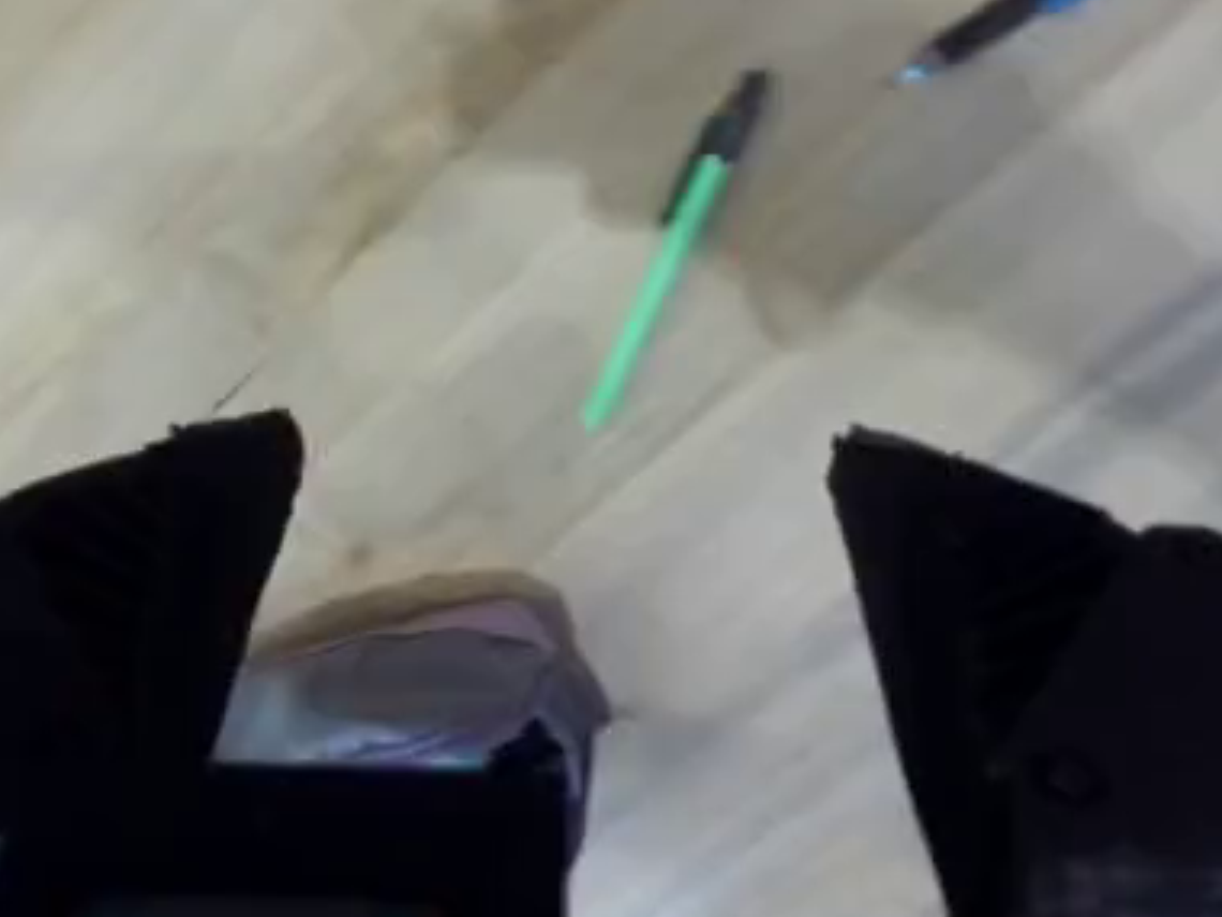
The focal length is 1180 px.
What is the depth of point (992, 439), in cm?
44.7
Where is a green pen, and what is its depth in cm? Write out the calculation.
Position in the image: (721, 139)
Endpoints: (582, 423), (756, 71)
Size in pixels = √((756 − 582)² + (423 − 71)²) = 393 px
Actual size ≈ 14.7 cm
Distance from the camera = focal length × actual size / size in pixels = 1180 × 14.7 / 393 = 44.1 cm
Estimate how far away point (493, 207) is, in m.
0.44
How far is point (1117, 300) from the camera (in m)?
0.43
